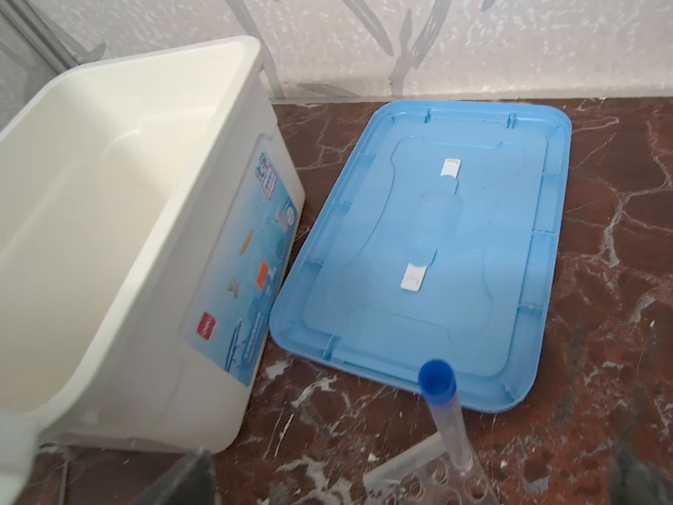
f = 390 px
Prompt: What depth would a depth sensor at the camera report for point (515, 51)?
A: 78.1 cm
B: 46.6 cm
C: 131.1 cm
Response: B

Prompt: Along the viewing direction, how far away is point (459, 287)?
A: 131.5 cm
B: 35.2 cm
C: 68.0 cm
D: 254.3 cm
Response: B

Prompt: What's the straight distance from point (583, 24) over to point (515, 51)?
A: 8.1 cm
B: 16.2 cm
Response: A

Prompt: What's the spatial distance between point (510, 208) and point (39, 319)?
A: 12.2 cm
B: 45.1 cm
C: 86.8 cm
D: 23.4 cm
Response: B

Prompt: Of point (583, 24) and point (637, 413), which is a longer way from the camera?
A: point (583, 24)
B: point (637, 413)
Response: A

Prompt: What's the straight distance from point (459, 287) over to point (196, 93)?
A: 31.9 cm
B: 62.8 cm
C: 16.2 cm
D: 8.3 cm
Response: A

